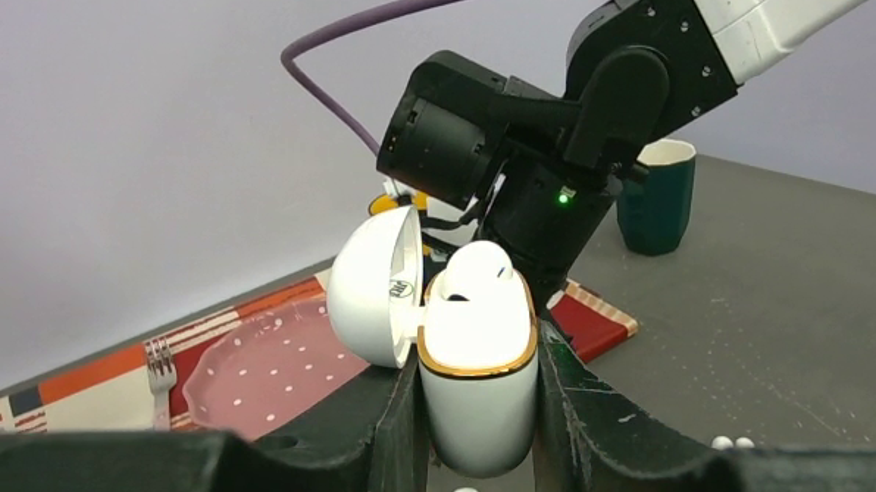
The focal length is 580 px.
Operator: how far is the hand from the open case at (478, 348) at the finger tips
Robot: 4.7 cm.
